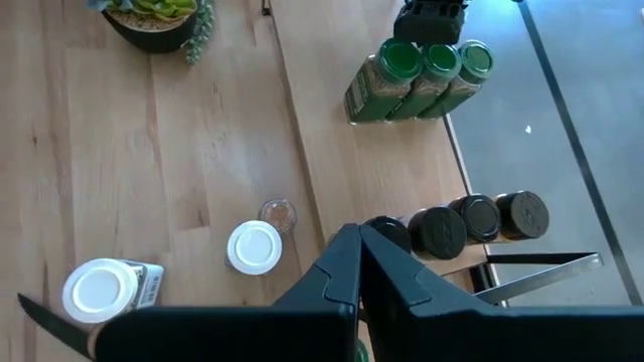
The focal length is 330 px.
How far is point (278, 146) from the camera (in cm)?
40.9
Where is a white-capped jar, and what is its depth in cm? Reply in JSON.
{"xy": [113, 286], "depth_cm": 23.6}
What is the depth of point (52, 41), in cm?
36.7
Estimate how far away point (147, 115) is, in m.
0.376
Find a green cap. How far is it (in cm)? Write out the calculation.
Pixel: (475, 51)
Edges: (476, 40), (476, 83)
Span in pixels = 83 - 40 = 43 px
True span ≈ 4.5 cm
Depth = focal length · true span / span in pixels = 330 · 4.5 / 43 = 34.5 cm
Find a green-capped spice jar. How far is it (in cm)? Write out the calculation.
Pixel: (392, 66)
Edges: (362, 66), (400, 100)
Span in pixels = √((400 - 362)² + (100 - 66)²) = 51 px
True span ≈ 5.1 cm
Depth = focal length · true span / span in pixels = 330 · 5.1 / 51 = 33.0 cm
